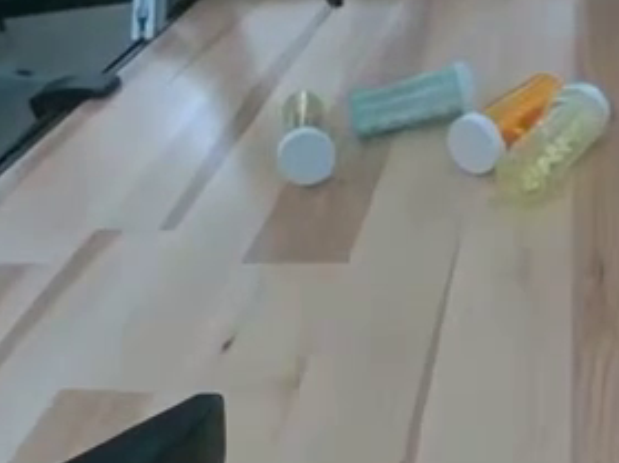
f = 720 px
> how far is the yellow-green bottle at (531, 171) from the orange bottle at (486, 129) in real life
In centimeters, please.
~2.7 centimeters
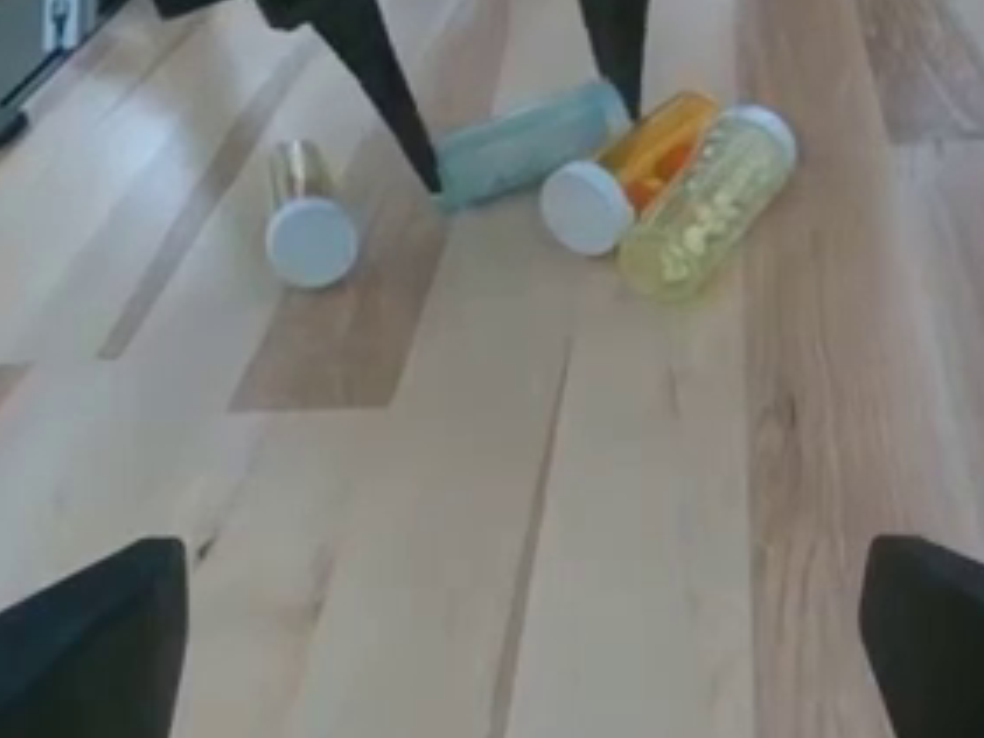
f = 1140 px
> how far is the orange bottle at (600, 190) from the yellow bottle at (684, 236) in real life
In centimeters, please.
~2.6 centimeters
